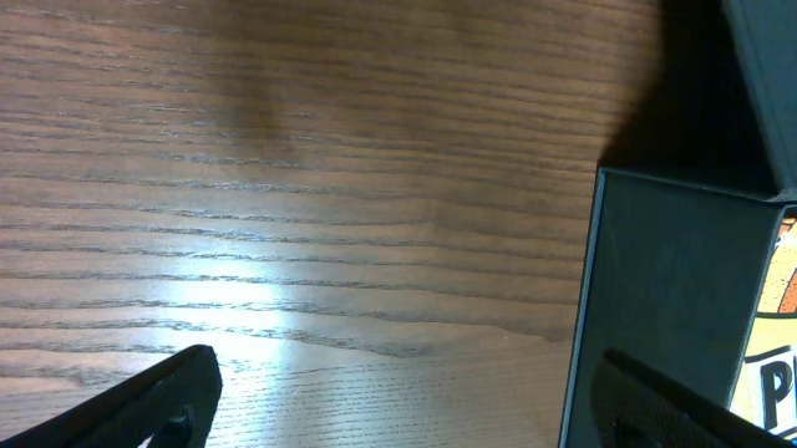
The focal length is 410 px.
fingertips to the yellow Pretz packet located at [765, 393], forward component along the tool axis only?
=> 34 millimetres
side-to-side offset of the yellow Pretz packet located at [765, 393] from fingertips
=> Right by 134 millimetres
